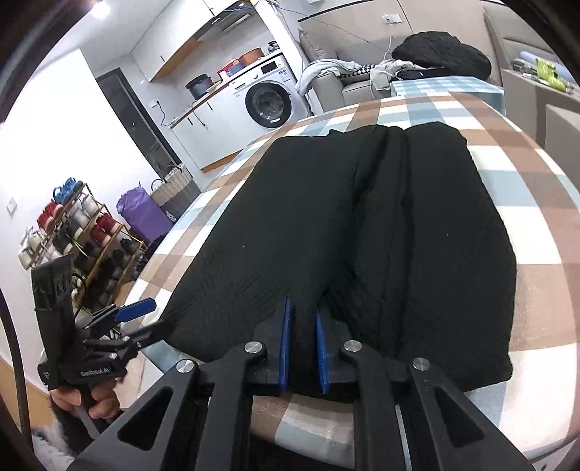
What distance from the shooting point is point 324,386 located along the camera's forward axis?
62mm

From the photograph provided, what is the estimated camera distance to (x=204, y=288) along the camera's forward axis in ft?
0.64

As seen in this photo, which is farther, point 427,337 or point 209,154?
point 209,154

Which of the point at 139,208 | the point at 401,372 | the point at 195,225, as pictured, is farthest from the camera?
the point at 139,208

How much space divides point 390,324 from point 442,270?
0.05 meters

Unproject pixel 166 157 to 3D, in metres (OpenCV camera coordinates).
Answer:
(-1.911, -1.313, 2.583)

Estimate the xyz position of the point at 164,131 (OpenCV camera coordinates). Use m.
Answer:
(-1.877, -1.644, 2.353)

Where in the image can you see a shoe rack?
[80, 232]

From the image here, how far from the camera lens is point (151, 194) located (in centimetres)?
139.1

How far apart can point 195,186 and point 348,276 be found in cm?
170.8

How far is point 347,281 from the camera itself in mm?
135

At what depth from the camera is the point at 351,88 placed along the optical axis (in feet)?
4.32

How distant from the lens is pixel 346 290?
0.429 feet

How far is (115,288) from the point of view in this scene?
1123 millimetres

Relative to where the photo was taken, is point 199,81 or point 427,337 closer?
point 427,337

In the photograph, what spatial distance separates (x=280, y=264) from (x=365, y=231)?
6.8 cm

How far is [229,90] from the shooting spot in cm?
180.2

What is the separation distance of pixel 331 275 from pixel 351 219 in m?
0.05
